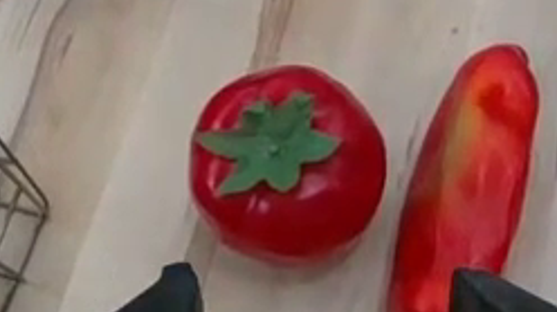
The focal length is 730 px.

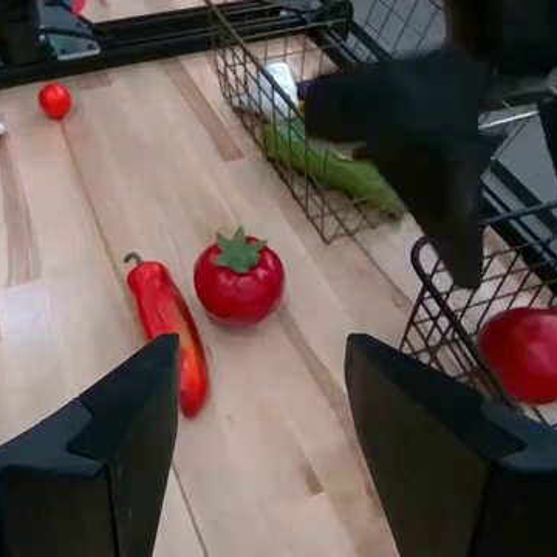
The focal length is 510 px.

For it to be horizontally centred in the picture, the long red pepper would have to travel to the right.
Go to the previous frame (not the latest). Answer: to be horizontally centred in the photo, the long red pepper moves left.
